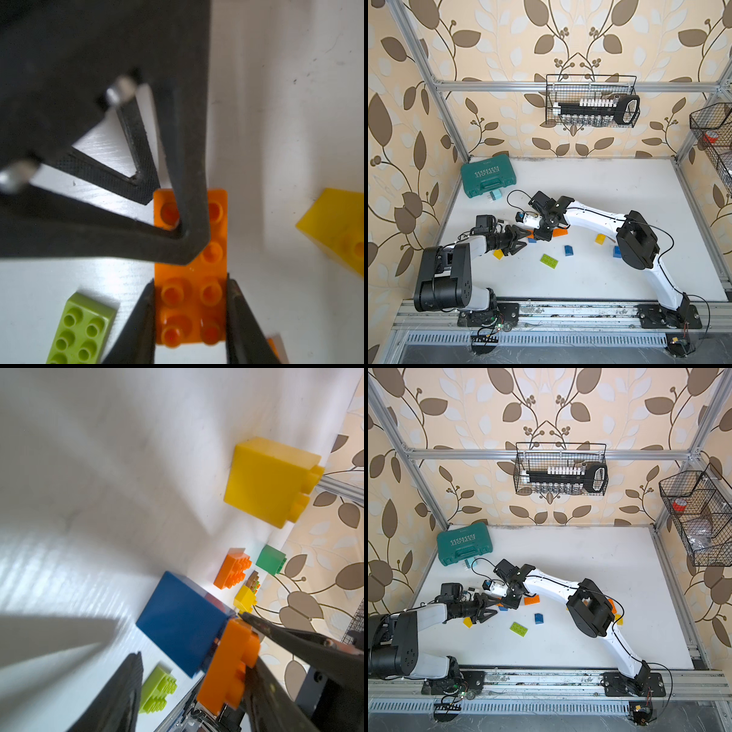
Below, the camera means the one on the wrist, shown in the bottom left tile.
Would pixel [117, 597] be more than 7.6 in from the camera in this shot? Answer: no
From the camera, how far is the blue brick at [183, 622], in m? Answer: That's 0.100 m.
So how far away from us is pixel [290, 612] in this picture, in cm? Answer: 77.5 cm.
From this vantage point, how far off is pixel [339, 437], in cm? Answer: I'd estimate 57.6 cm.
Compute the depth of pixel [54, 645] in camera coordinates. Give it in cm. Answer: 7.0 cm from the camera.
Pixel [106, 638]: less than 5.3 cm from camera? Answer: no
